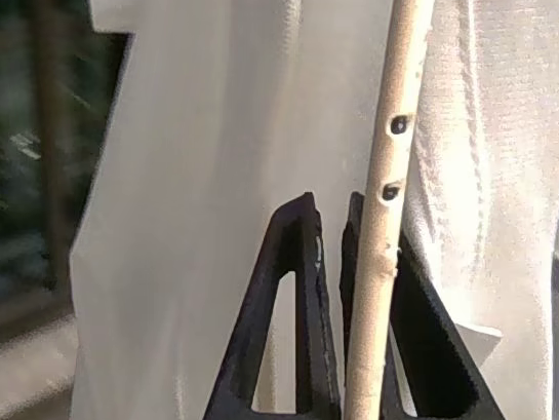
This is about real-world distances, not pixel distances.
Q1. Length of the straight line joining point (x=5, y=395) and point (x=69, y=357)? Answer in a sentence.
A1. The straight-line distance between point (x=5, y=395) and point (x=69, y=357) is 8.9 centimetres.

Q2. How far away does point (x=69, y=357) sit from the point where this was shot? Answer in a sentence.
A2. Point (x=69, y=357) lies at roughly 82.6 centimetres from the camera.

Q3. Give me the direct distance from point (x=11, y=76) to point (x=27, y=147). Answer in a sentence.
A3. Going straight from point (x=11, y=76) to point (x=27, y=147) covers 8.4 centimetres.

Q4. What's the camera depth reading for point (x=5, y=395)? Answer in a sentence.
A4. From the viewpoint of this photo, point (x=5, y=395) is 76.6 centimetres away.

